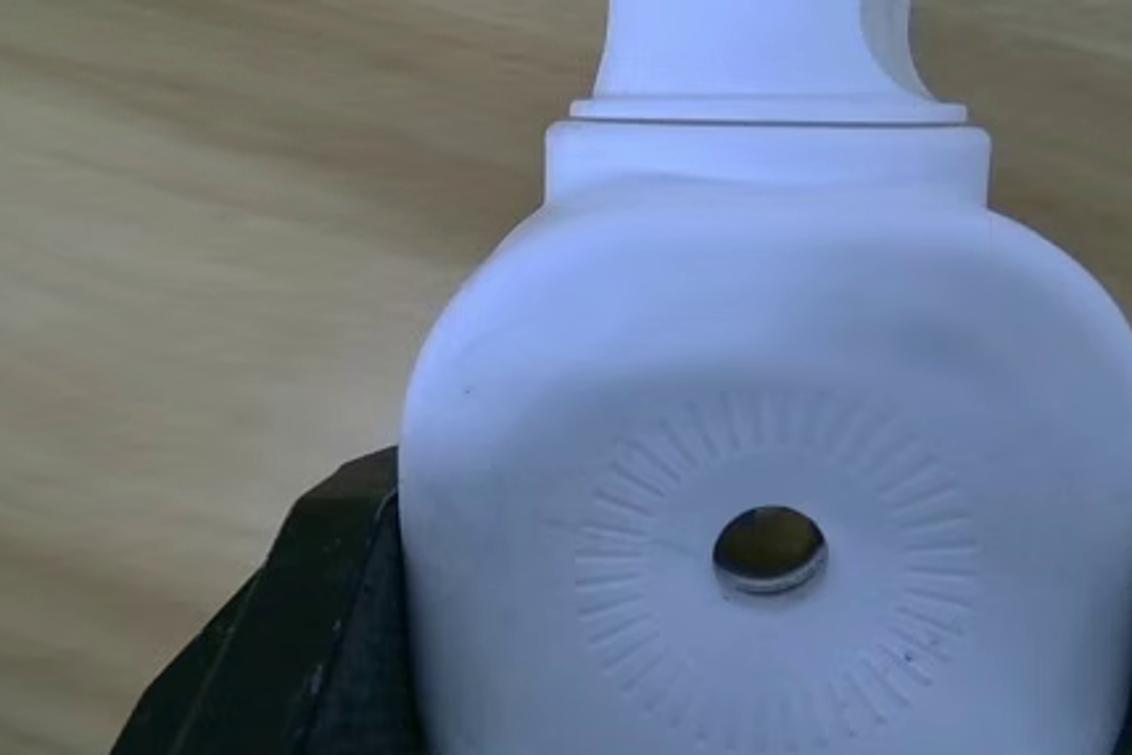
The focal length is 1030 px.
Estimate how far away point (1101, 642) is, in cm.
7.8
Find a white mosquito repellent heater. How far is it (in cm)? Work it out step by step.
Pixel: (779, 439)
Opposite edges: (447, 310), (1128, 325)
Size in pixels = √((1128 − 447)² + (325 − 310)²) = 681 px
Actual size ≈ 5.0 cm
Distance from the camera = focal length × actual size ÷ size in pixels = 1030 × 5.0 ÷ 681 = 7.6 cm
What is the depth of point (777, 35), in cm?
7.7
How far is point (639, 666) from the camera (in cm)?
7.9
